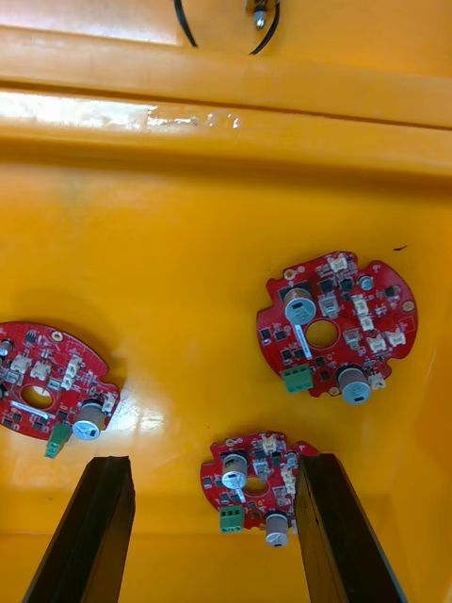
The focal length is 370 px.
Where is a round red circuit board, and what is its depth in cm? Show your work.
Location: (374, 315)
Edge pixels: (258, 335), (416, 310)
Span in pixels = √((416 - 258)² + (335 - 310)²) = 160 px
True span ≈ 9.0 cm
Distance from the camera = focal length · true span / span in pixels = 370 · 9.0 / 160 = 20.8 cm
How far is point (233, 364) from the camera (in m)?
0.23
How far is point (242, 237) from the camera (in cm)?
20.4
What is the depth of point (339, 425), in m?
0.25
